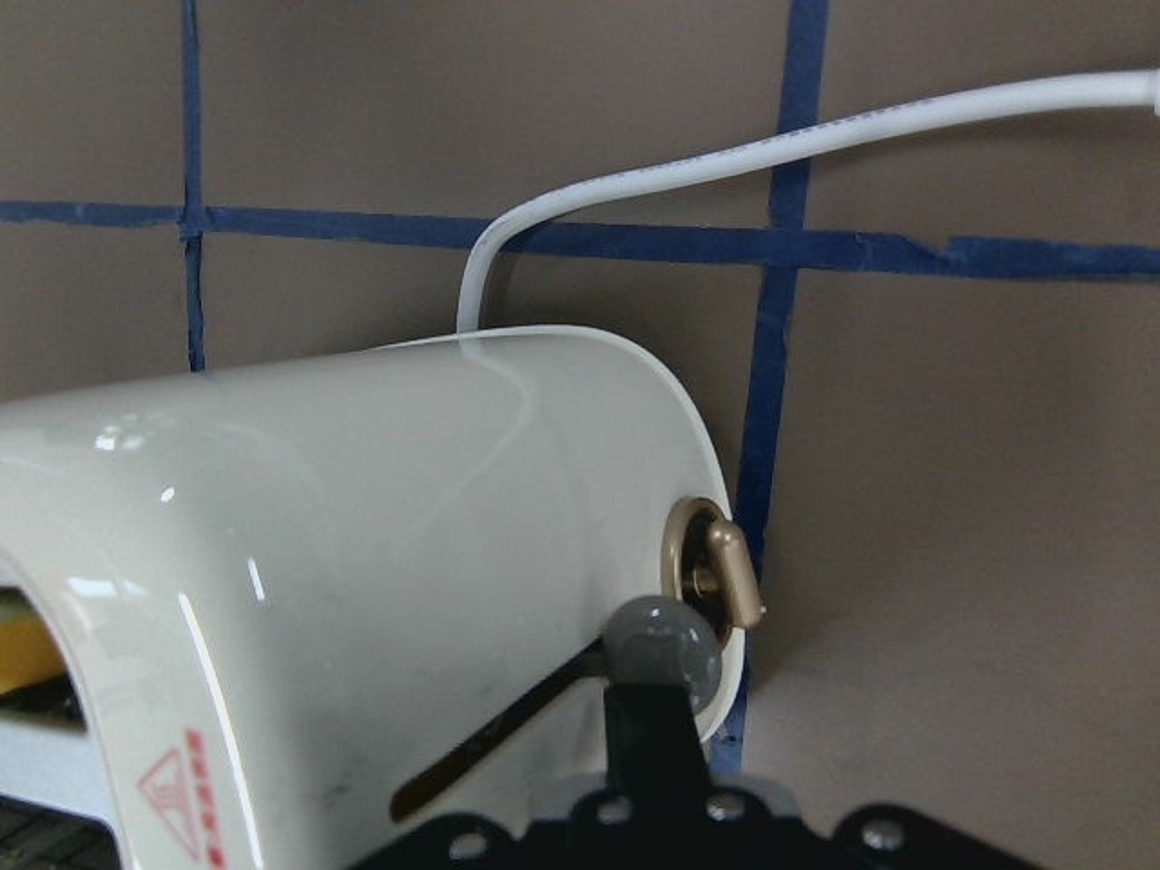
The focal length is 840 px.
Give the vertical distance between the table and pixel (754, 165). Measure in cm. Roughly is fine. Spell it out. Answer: Zero centimetres.
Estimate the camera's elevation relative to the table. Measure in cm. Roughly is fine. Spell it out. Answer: Twenty-three centimetres.
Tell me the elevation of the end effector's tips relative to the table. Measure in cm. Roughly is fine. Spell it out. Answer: Nine centimetres.
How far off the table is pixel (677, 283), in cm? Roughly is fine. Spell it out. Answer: Zero centimetres.
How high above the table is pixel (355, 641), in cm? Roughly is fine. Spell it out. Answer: Fourteen centimetres.
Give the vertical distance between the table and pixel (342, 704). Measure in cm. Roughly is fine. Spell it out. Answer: Fifteen centimetres.
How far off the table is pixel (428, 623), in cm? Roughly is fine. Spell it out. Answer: Thirteen centimetres.
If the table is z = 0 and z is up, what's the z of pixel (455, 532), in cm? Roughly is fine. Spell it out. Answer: Twelve centimetres.
